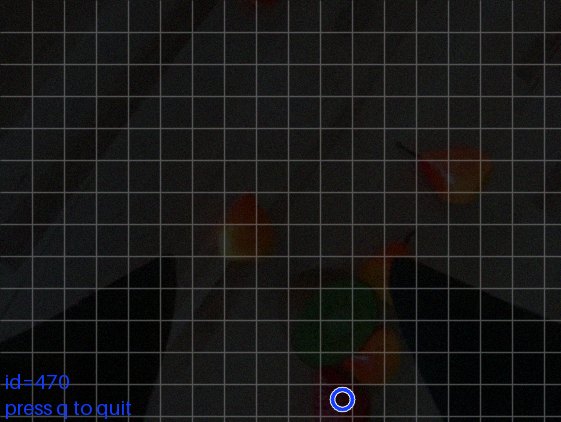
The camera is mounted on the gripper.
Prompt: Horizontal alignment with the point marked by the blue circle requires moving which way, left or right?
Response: Right.

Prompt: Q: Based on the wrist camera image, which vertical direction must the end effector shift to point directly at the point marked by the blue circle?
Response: Down.

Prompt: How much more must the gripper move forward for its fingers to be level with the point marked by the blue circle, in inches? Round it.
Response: 2 inches.

